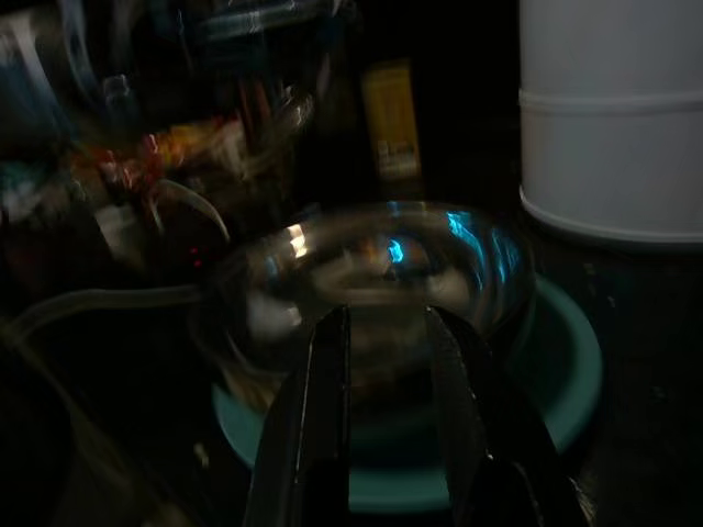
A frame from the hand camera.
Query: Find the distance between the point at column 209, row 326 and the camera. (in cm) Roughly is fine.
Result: 22 cm.
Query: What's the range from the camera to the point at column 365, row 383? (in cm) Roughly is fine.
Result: 15 cm.
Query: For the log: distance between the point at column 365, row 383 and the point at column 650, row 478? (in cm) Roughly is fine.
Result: 12 cm.
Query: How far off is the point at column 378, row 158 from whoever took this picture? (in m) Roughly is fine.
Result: 0.60 m.
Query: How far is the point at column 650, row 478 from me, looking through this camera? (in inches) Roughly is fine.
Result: 7 in.
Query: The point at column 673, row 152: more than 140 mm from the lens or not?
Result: Yes.
